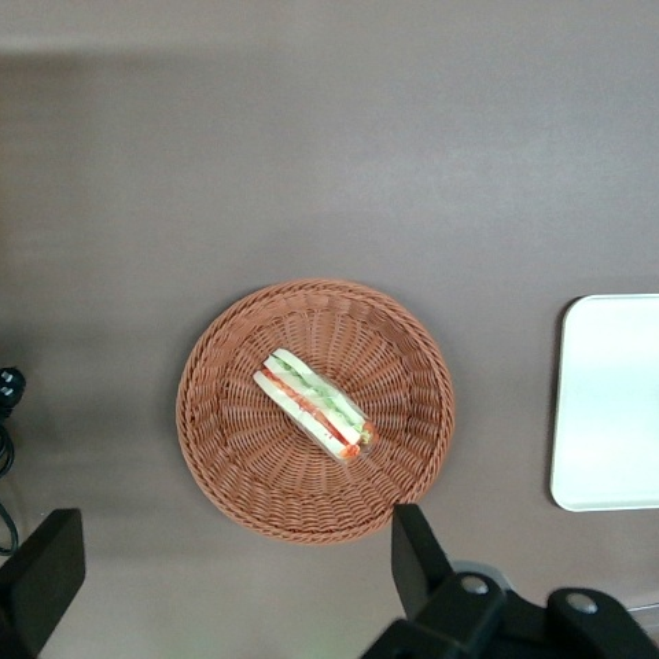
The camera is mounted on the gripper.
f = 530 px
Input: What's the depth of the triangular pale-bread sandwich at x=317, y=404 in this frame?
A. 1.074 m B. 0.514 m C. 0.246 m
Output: B
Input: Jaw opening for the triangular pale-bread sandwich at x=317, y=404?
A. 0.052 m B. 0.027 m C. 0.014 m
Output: A
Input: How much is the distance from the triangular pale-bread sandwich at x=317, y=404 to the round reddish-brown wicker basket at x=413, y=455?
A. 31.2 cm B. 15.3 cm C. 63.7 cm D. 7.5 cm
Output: B
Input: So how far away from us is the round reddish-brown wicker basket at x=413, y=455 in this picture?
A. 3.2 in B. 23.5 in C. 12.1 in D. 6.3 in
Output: B
